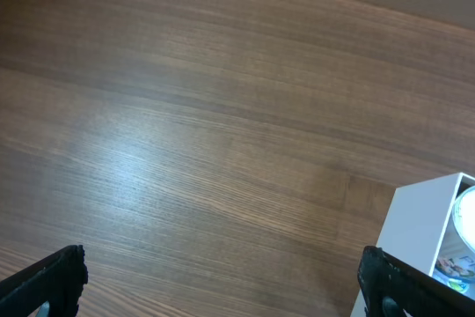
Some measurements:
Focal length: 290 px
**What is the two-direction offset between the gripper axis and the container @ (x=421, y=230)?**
It's 20.0 centimetres right and 11.8 centimetres down in the gripper's frame.

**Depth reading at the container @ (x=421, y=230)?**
That's 28.6 centimetres.

